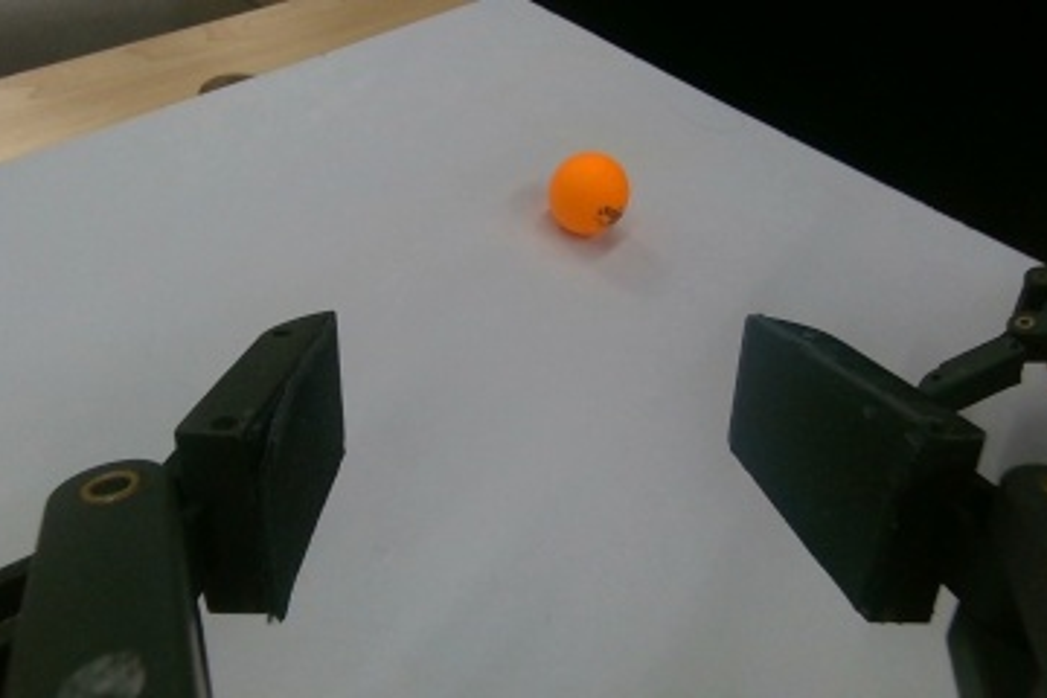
Prompt: How wide do my fingers need to spread to hold the orange ball at pixel <588, 196> (cm)? Answer in JSON.
Response: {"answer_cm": 4}

